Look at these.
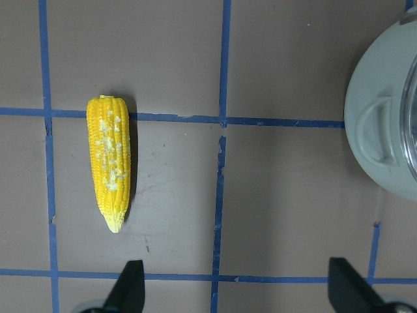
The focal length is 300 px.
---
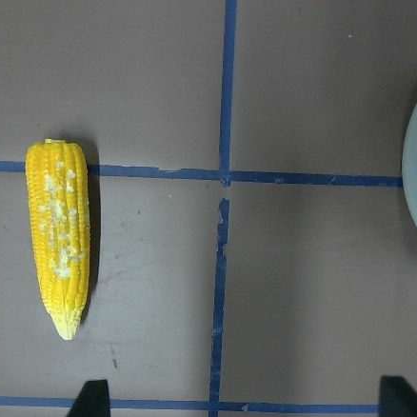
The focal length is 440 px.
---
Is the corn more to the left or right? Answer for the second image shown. left
